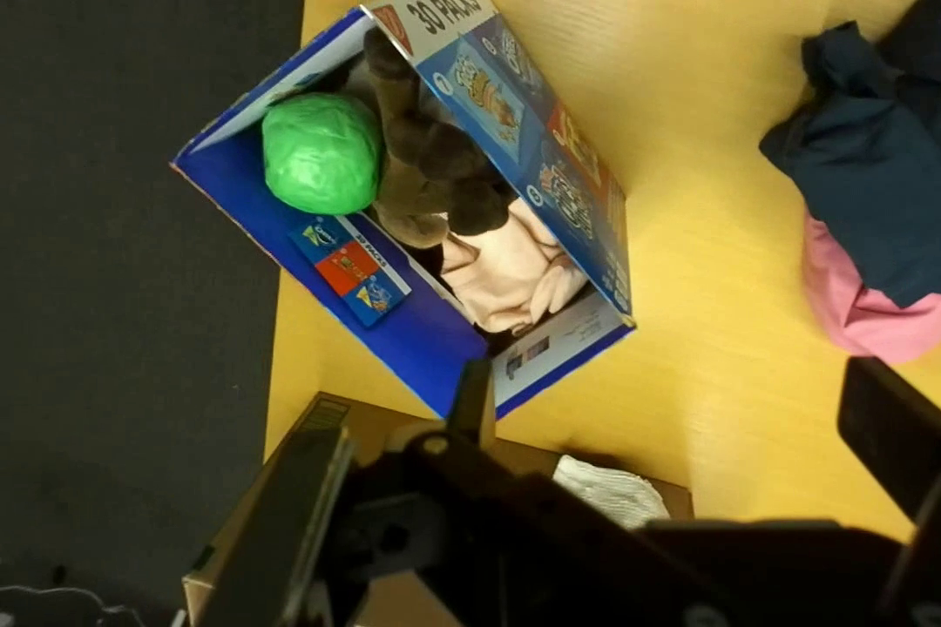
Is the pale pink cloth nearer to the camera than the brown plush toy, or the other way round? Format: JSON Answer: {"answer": "brown plush toy"}
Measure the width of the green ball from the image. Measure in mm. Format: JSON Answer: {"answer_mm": 68}
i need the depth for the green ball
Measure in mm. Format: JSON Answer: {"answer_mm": 379}
